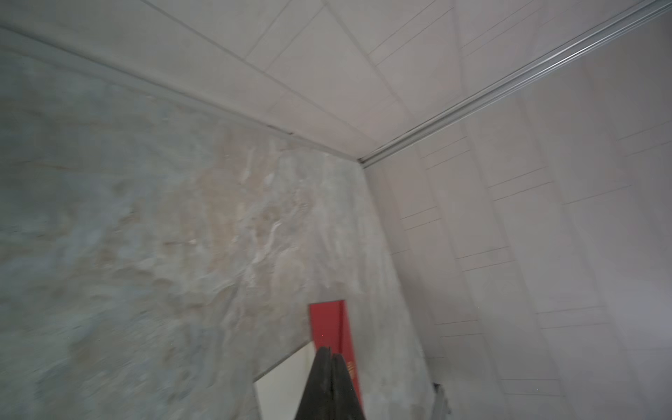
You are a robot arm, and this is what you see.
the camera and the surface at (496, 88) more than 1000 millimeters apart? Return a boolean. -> false
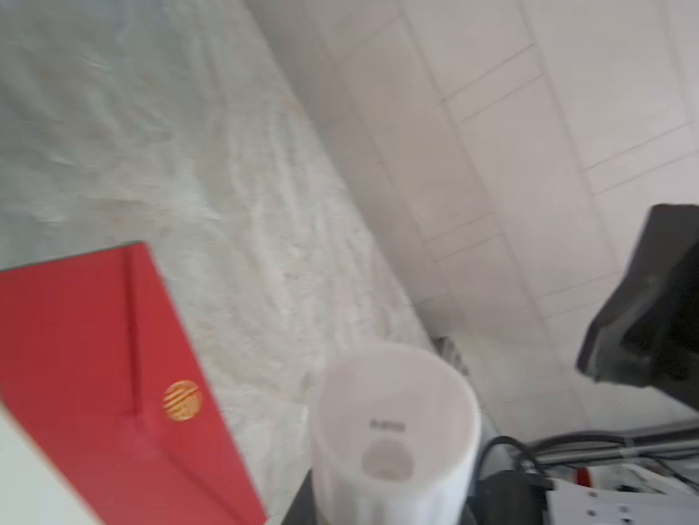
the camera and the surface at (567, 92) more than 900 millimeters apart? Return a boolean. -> false
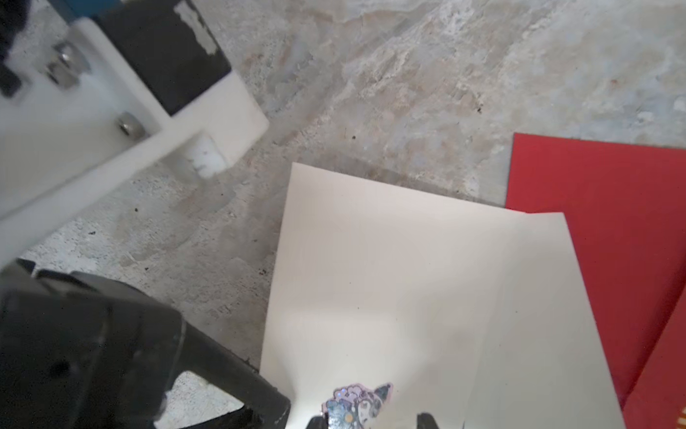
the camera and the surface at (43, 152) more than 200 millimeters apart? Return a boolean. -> false
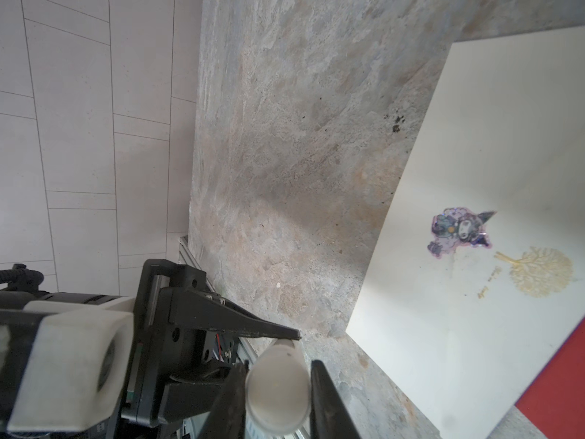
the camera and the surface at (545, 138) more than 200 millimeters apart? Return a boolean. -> false
